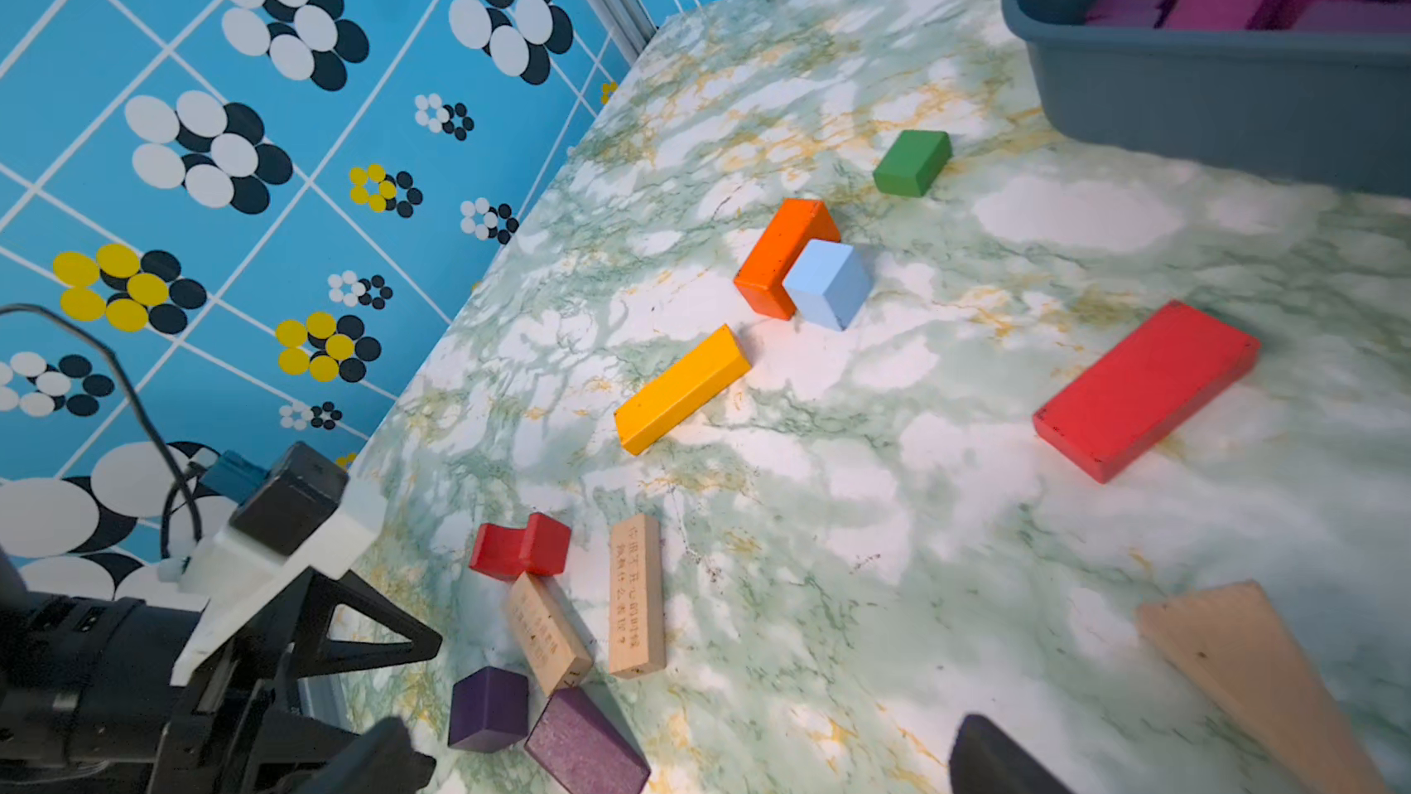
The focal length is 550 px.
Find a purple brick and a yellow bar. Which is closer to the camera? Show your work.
Purple brick: at (578, 747), depth ≈ 25.5 cm
Yellow bar: at (666, 402), depth ≈ 32.7 cm
Comparison: 25.5 < 32.7
Answer: purple brick
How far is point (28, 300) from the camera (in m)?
0.473
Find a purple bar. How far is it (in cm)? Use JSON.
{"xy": [1323, 18], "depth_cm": 18.4}
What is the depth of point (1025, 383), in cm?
22.9
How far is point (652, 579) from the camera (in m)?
0.283
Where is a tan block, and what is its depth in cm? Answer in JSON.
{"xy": [633, 539], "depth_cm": 29.3}
